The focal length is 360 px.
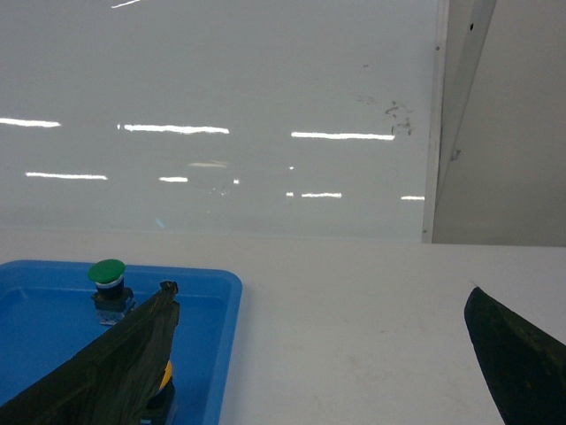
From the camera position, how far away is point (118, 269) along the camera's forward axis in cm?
39.3

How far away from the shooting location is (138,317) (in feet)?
0.271

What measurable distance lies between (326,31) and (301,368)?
527mm

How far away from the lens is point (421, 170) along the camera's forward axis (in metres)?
0.636

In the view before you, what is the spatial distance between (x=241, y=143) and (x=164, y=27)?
22.5cm

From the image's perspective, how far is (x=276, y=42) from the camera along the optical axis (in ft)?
1.933

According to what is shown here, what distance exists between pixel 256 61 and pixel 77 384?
1.992 ft

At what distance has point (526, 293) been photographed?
20.62 inches

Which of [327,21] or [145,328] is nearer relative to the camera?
[145,328]

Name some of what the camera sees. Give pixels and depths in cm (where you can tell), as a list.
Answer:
- blue box (213,320): 44.1 cm
- yellow button (166,375)

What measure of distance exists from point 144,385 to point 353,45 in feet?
2.082

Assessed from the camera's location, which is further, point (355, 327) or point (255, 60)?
point (255, 60)

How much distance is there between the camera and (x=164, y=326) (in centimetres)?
9.0

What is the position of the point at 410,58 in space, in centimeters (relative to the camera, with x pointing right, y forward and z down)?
(21.2, 61.3, -28.3)

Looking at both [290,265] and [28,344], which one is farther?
[290,265]

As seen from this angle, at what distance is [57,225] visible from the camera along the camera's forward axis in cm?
62.4

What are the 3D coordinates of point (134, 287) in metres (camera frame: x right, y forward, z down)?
(-0.205, 0.468, 0.088)

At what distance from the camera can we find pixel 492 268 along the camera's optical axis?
572 mm
